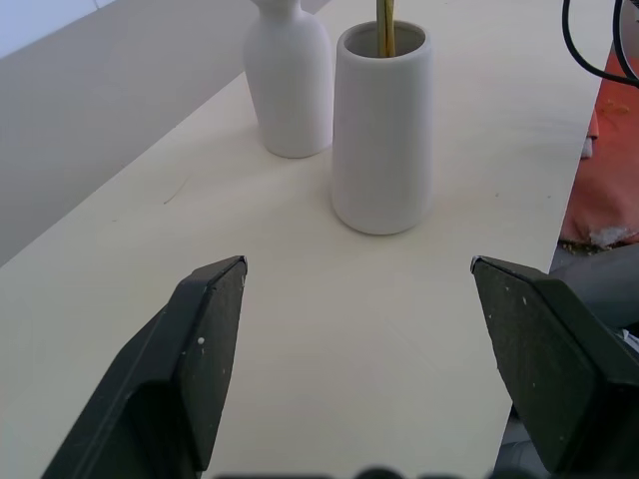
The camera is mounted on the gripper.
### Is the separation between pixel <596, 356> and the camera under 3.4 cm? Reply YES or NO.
NO.

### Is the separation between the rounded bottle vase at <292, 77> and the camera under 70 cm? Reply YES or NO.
YES.

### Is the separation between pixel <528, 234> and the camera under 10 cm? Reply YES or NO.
NO.

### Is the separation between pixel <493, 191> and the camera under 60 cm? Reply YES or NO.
YES.

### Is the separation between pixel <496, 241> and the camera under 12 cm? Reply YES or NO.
NO.

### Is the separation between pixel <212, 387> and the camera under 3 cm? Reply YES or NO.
NO.

